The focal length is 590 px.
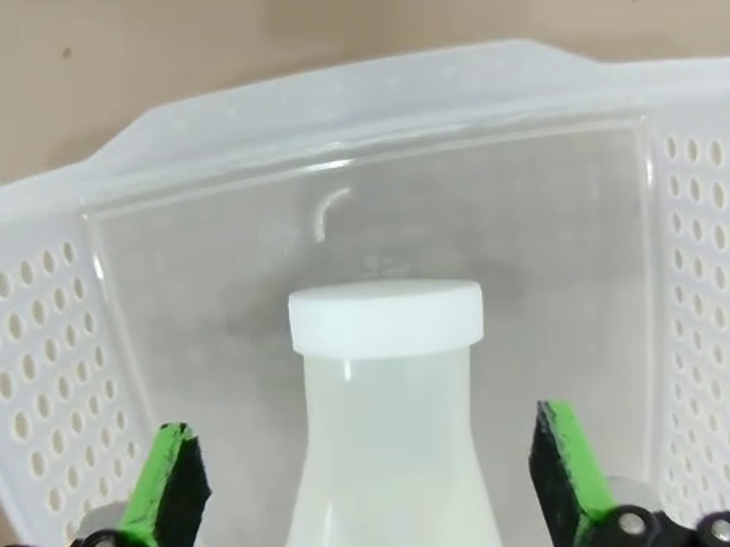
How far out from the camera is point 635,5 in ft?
0.54

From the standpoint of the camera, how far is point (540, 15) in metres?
0.17

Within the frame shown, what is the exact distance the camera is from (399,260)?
0.612 ft

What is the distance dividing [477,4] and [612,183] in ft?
0.24

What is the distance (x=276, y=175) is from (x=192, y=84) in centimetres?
4.0

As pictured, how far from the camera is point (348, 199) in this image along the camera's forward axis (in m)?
0.18

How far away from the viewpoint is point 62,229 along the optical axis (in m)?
0.17

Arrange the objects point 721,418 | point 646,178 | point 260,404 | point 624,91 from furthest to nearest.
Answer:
point 260,404 > point 646,178 > point 721,418 > point 624,91

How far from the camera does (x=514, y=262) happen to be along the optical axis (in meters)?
0.19

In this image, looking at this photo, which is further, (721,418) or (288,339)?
(288,339)

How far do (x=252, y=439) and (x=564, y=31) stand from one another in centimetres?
17.5

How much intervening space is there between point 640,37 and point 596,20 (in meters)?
0.02

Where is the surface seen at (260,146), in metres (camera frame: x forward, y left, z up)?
(0.106, 0.019, 0.024)

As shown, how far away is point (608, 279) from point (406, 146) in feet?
0.27

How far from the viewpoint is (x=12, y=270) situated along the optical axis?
0.14 meters

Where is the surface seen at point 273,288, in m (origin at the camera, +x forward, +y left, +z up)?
(0.189, 0.030, -0.005)

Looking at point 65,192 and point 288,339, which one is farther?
point 288,339

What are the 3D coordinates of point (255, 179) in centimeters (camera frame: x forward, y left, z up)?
(18.0, 3.4, 2.9)

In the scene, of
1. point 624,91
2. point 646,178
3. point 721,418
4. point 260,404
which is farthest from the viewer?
point 260,404

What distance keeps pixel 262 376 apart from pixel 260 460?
34 millimetres

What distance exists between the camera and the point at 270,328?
19.2cm

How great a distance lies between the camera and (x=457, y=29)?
169 mm

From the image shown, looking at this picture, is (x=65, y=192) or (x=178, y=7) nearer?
(x=65, y=192)
